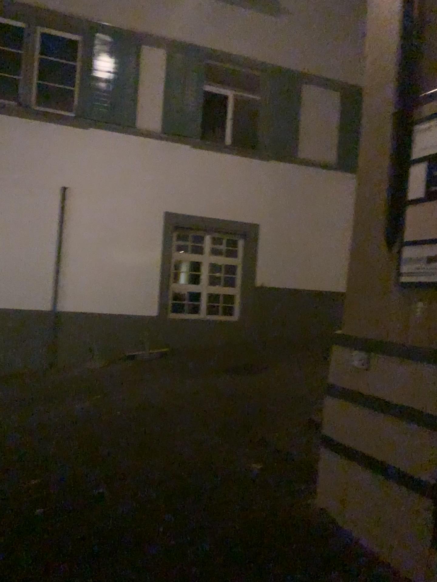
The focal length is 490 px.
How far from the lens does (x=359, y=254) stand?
3.23 metres

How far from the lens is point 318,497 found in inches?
129

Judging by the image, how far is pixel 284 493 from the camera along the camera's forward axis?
11.4 ft

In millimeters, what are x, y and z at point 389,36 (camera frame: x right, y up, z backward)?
(1132, 1639, -3203)

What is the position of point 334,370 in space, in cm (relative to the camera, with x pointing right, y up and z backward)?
(80, -59, -332)

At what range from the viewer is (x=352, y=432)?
3.10 meters

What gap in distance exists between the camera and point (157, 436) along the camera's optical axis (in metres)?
4.64

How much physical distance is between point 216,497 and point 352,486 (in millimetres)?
980

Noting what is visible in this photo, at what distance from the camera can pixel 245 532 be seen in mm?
3010

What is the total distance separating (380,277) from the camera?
120 inches

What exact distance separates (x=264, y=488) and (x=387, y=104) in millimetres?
2806

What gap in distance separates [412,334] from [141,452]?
263 centimetres

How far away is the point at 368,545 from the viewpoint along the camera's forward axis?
284 centimetres

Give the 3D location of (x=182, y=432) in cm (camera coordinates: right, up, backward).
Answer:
(-35, -144, -474)

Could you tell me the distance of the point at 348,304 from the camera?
328 cm

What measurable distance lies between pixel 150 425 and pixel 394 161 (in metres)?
3.42
